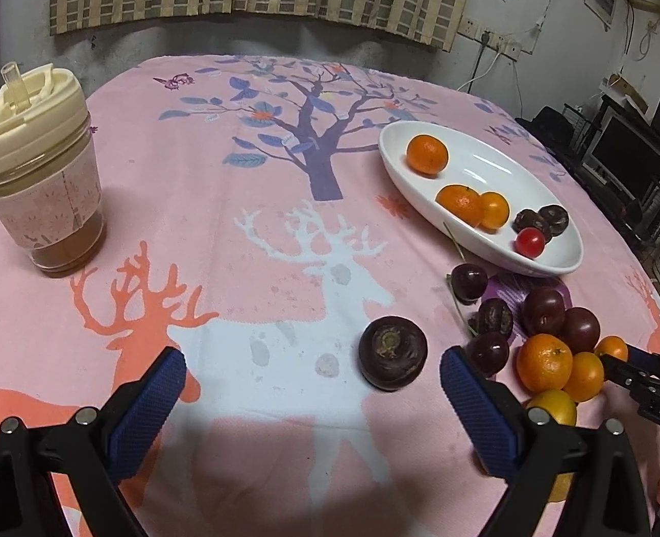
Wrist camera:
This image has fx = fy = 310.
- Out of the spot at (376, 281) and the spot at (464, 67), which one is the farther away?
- The spot at (464, 67).
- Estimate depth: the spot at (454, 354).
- Approximately 103 mm.
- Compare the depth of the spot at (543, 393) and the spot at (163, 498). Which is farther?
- The spot at (543, 393).
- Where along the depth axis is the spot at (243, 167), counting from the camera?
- Approximately 264 mm.
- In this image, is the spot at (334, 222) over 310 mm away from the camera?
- No.
